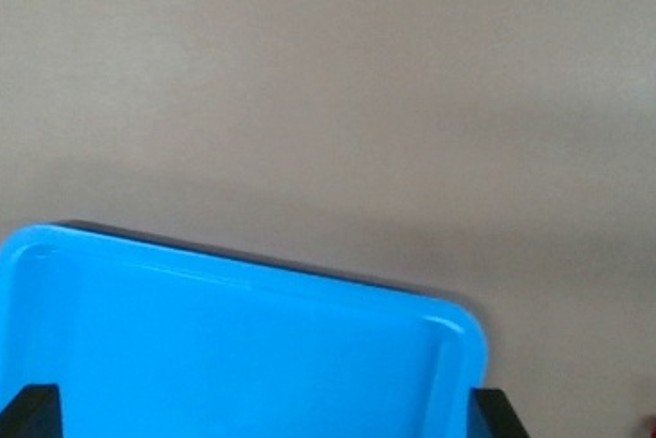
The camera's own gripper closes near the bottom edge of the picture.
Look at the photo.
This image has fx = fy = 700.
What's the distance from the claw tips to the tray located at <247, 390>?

0.345 m

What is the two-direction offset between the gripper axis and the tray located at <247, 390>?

0.033 m to the left, then 0.127 m down

